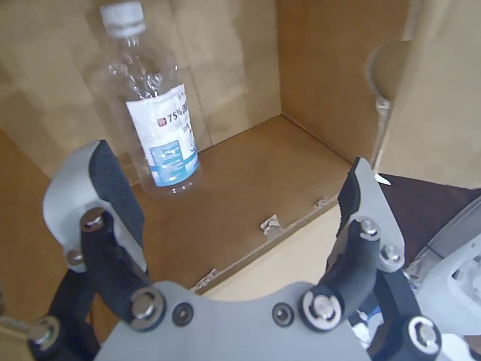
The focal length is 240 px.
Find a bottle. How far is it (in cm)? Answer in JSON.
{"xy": [144, 90], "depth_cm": 18.9}
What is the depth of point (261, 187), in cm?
25.8
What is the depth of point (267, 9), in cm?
25.4
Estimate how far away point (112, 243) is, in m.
0.078
